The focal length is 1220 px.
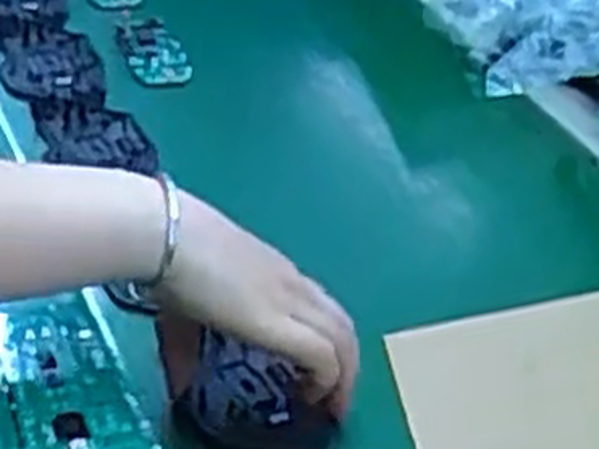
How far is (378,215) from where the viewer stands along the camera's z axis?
2.827 ft

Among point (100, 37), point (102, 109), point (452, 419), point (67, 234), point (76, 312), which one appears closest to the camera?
point (452, 419)

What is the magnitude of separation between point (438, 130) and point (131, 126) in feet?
0.935

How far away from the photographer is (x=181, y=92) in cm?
90.6

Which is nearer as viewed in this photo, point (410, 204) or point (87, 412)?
point (87, 412)

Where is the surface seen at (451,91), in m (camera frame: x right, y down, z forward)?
(0.126, -0.111, 1.010)

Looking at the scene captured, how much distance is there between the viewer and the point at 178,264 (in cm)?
56.0

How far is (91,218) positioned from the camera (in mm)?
540

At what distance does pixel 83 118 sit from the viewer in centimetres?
84.1

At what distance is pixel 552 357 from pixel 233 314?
0.741 ft

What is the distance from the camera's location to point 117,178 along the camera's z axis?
556 millimetres

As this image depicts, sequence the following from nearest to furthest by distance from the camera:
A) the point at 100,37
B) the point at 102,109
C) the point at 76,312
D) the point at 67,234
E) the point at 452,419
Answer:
the point at 452,419 < the point at 67,234 < the point at 76,312 < the point at 102,109 < the point at 100,37

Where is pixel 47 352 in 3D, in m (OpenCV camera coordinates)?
(-0.117, 0.059, 0.575)

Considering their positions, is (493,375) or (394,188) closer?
(493,375)

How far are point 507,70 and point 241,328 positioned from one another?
449mm

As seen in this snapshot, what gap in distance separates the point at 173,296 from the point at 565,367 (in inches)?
9.26

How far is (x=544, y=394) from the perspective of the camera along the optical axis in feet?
1.229

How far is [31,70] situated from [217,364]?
0.311m

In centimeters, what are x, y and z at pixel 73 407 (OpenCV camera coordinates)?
(-9.9, 8.0, 54.4)

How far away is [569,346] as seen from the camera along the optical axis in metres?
0.383

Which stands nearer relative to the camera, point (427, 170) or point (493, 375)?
point (493, 375)

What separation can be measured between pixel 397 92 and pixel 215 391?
0.448m

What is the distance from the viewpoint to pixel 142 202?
1.810 feet
